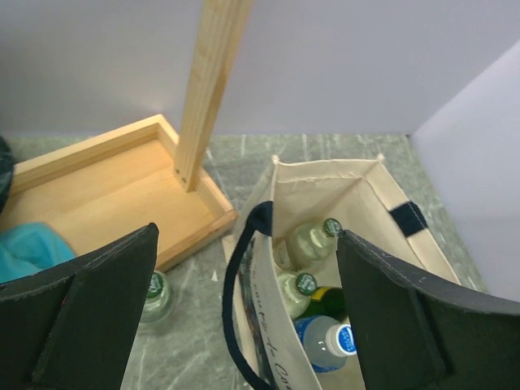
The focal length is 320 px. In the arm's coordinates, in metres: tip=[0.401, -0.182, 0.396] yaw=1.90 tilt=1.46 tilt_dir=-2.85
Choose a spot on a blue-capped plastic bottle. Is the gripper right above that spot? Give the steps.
Blue-capped plastic bottle: pixel (327, 340)
Where the gripper would land: (165, 342)
Error right in the image ≈ 0.150 m
Error up in the image ≈ -0.013 m
Image right, in the arm's axes = (cos(yaw), sin(yaw)) = (cos(1.90), sin(1.90)) = (-0.323, 0.946)
Image up, in the arm's axes = (-sin(yaw), cos(yaw)) = (-0.946, -0.323)
Move = error right × image right + error up × image up = 0.150 × (-0.323, 0.946) + (-0.013) × (-0.946, -0.323) = (-0.036, 0.146) m
New position = tip + move = (0.401, -0.182) + (-0.036, 0.146) = (0.365, -0.036) m
Distance to move = √((-0.036)² + 0.146²) = 0.150 m
Lined up (within 0.02 m)? 0.150 ≥ 0.02, so no
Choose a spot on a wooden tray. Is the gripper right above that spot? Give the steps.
Wooden tray: pixel (101, 187)
Where the gripper would land: (165, 342)
Error right in the image ≈ -0.142 m
Error up in the image ≈ 0.223 m
Image right, in the arm's axes = (cos(yaw), sin(yaw)) = (cos(1.90), sin(1.90)) = (-0.323, 0.946)
Image up, in the arm's axes = (-sin(yaw), cos(yaw)) = (-0.946, -0.323)
Move = error right × image right + error up × image up = -0.142 × (-0.323, 0.946) + 0.223 × (-0.946, -0.323) = (-0.165, -0.206) m
New position = tip + move = (0.401, -0.182) + (-0.165, -0.206) = (0.236, -0.388) m
Distance to move = √((-0.165)² + (-0.206)²) = 0.264 m
Lined up (within 0.02 m)? 0.264 ≥ 0.02, so no
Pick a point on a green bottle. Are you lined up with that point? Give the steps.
Green bottle: pixel (327, 301)
Where the gripper would land: (165, 342)
Error right in the image ≈ 0.190 m
Error up in the image ≈ 0.047 m
Image right, in the arm's axes = (cos(yaw), sin(yaw)) = (cos(1.90), sin(1.90)) = (-0.323, 0.946)
Image up, in the arm's axes = (-sin(yaw), cos(yaw)) = (-0.946, -0.323)
Move = error right × image right + error up × image up = 0.190 × (-0.323, 0.946) + 0.047 × (-0.946, -0.323) = (-0.106, 0.165) m
New position = tip + move = (0.401, -0.182) + (-0.106, 0.165) = (0.295, -0.017) m
Distance to move = √((-0.106)² + 0.165²) = 0.196 m
Lined up (within 0.02 m)? 0.196 ≥ 0.02, so no
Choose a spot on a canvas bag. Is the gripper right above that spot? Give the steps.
Canvas bag: pixel (354, 191)
Where the gripper would land: (165, 342)
Error right in the image ≈ 0.194 m
Error up in the image ≈ 0.168 m
Image right, in the arm's axes = (cos(yaw), sin(yaw)) = (cos(1.90), sin(1.90)) = (-0.323, 0.946)
Image up, in the arm's axes = (-sin(yaw), cos(yaw)) = (-0.946, -0.323)
Move = error right × image right + error up × image up = 0.194 × (-0.323, 0.946) + 0.168 × (-0.946, -0.323) = (-0.222, 0.129) m
New position = tip + move = (0.401, -0.182) + (-0.222, 0.129) = (0.179, -0.053) m
Distance to move = √((-0.222)² + 0.129²) = 0.257 m
Lined up (within 0.02 m)? 0.257 ≥ 0.02, so no
